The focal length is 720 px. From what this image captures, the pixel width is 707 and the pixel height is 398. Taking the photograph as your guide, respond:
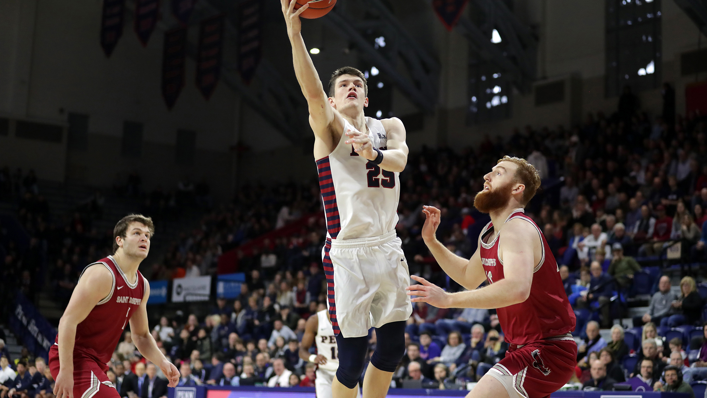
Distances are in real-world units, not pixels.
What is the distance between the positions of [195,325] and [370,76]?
40.2 feet

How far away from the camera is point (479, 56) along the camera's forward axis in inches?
897

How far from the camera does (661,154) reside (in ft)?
50.4

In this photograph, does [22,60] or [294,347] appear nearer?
[294,347]

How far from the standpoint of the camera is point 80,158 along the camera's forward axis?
27.5 m

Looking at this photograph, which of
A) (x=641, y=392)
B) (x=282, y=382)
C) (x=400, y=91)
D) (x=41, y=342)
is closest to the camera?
(x=641, y=392)

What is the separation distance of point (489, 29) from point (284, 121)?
10.2 metres

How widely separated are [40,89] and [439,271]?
58.1 feet

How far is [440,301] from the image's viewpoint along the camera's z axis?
375cm

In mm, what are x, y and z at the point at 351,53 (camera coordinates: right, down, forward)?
(-82, -5142, 25719)

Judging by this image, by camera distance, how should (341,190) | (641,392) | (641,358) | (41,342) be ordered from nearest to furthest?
(341,190) → (641,392) → (641,358) → (41,342)

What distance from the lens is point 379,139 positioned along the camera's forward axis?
488cm

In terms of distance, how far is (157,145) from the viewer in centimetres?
2903

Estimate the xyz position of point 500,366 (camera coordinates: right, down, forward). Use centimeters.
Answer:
(83, 94, 408)

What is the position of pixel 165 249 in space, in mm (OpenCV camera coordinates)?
(-6872, 1849, 26516)

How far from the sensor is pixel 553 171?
1825 centimetres

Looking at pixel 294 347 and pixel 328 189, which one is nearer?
pixel 328 189

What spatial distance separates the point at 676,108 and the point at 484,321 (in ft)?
29.2

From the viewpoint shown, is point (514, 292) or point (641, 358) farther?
point (641, 358)

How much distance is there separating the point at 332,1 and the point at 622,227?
972cm

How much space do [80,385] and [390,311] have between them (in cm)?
225

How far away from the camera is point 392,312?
15.2ft

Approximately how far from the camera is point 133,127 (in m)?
28.6
